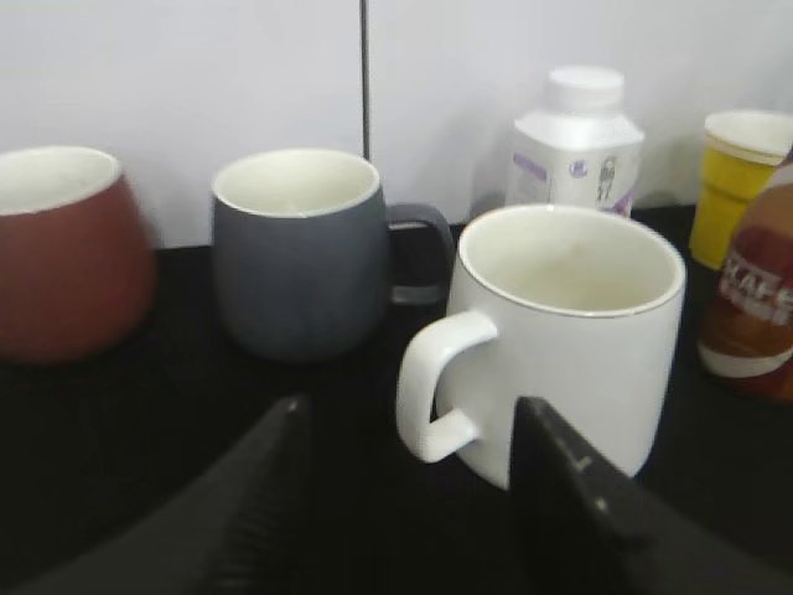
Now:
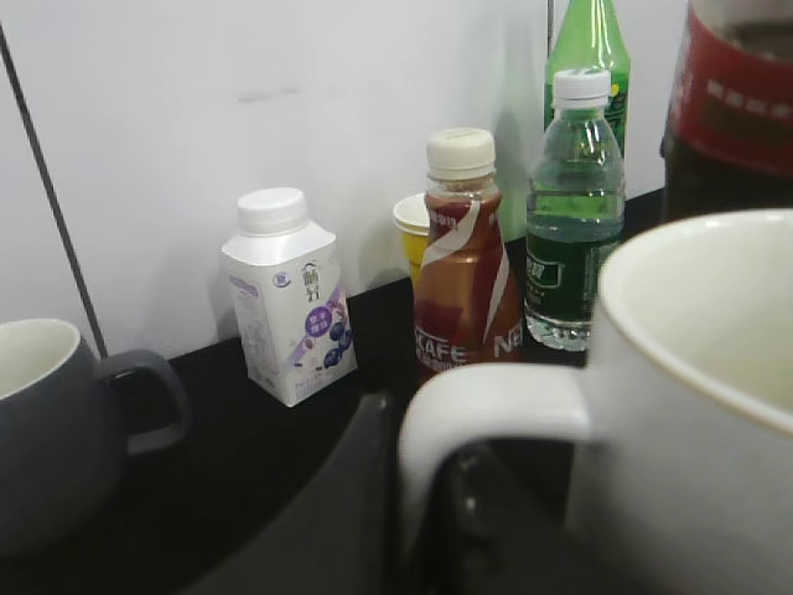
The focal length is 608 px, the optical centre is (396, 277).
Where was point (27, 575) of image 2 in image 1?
[291, 381]
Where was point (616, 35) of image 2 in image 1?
out of view
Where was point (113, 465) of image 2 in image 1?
[379, 307]
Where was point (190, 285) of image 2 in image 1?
[459, 158]
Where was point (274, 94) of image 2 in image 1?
out of view
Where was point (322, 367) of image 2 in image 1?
hidden
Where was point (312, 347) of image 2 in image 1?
hidden
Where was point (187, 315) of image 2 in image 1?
[448, 188]
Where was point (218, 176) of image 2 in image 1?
[521, 47]
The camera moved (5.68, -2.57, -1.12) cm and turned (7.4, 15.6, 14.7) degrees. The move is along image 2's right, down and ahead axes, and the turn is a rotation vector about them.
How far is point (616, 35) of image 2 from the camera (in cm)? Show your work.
In image 1: out of view, so can't triangulate
Estimated depth ≈ 40.3 cm
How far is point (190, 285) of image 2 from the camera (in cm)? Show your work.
In image 1: (459, 158)
Lens distortion: small
Without the rotation = (459, 158) rotated by (-7.4, -15.6, -14.7) degrees = (272, 246)
Parallax in x = 272 − 190 = 82 px
Pixels from centre = 272 − 396 = -124 px
Depth = (focal length × move right − pixels from centre × move ahead) ÷ parallax = (608 × 5.68 − (-124) × (-1.12)) ÷ 82 = (3453.44 − 138.88) ÷ 82 = 3314.56 ÷ 82 = 40.4 cm
